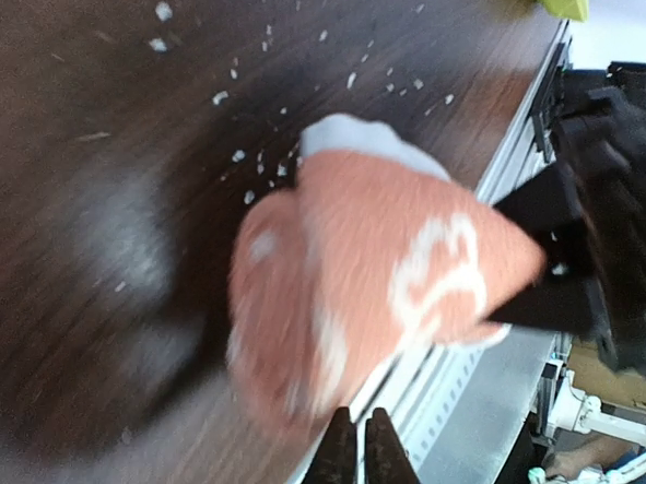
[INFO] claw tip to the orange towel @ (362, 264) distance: 5.0 cm
